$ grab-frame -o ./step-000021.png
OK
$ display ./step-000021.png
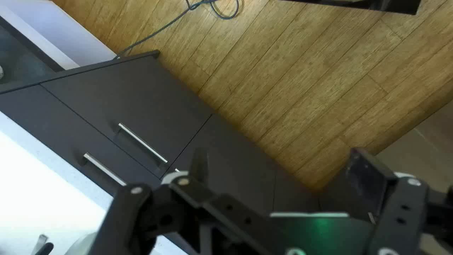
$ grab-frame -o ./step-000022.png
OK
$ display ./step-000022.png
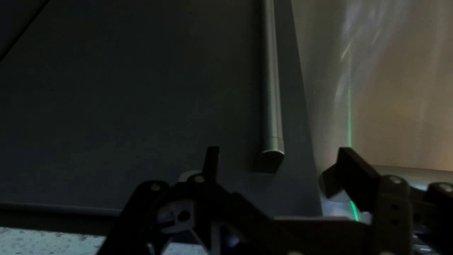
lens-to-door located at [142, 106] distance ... 0.22 metres
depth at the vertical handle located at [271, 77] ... 0.21 metres
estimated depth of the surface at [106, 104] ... 0.22 metres
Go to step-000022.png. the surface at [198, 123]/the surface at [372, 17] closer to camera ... the surface at [198, 123]
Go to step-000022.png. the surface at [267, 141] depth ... 0.17 metres
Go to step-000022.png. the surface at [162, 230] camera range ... 0.11 metres
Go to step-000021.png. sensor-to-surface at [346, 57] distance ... 1.16 metres
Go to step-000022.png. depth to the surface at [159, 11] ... 0.29 metres
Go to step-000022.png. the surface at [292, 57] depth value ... 0.27 metres
